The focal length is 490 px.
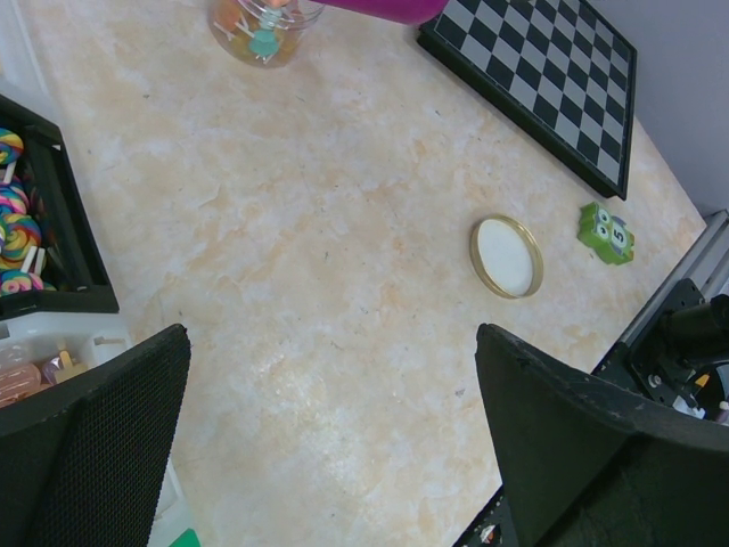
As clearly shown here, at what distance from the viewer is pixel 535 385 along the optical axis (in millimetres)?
108

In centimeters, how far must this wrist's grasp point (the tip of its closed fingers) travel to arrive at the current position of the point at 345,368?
22.0

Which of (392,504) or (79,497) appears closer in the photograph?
(79,497)

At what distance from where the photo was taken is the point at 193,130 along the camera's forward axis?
1.181ft

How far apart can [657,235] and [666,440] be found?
68.1 cm

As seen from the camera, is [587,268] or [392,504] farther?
[587,268]

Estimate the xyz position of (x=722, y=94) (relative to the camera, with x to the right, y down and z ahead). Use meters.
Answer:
(0.500, -0.251, 0.716)

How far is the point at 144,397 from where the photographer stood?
0.109 metres

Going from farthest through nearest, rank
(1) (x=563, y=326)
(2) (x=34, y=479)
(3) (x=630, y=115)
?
1. (3) (x=630, y=115)
2. (1) (x=563, y=326)
3. (2) (x=34, y=479)

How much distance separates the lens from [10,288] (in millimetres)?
246

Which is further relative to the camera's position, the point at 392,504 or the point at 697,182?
the point at 697,182

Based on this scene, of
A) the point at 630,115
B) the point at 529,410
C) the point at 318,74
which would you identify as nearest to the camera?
the point at 529,410

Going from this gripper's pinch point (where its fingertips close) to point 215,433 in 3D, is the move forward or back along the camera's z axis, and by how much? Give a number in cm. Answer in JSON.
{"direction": "forward", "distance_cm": 15.3}

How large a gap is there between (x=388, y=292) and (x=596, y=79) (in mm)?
471

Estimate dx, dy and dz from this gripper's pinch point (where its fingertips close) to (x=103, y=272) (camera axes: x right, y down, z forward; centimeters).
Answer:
(-13.7, -2.0, 11.7)

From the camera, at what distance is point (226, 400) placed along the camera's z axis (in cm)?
31.1

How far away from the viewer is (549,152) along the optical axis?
591 mm

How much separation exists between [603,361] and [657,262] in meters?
0.194

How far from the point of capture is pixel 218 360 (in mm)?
317

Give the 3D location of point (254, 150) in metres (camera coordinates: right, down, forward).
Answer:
(-0.087, -0.096, 0.382)

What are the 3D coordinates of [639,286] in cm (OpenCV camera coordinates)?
(32.1, 1.5, 59.4)

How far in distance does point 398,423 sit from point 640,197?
495 mm

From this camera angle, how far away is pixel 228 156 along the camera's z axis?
1.212ft

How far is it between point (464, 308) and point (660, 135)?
565mm

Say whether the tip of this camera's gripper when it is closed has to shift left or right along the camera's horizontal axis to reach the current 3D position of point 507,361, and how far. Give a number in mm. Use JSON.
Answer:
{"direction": "right", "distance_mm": 45}

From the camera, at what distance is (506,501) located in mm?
398

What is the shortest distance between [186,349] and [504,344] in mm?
90
